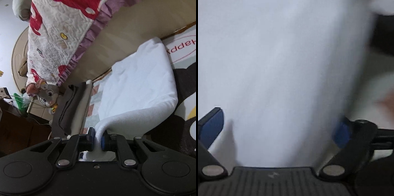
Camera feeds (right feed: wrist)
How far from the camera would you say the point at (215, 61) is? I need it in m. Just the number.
0.237
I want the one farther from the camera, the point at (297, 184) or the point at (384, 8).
point at (384, 8)
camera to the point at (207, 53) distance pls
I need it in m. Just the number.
0.245
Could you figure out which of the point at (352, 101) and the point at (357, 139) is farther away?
point at (352, 101)
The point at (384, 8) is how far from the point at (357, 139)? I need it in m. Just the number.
0.259
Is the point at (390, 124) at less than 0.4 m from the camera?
yes
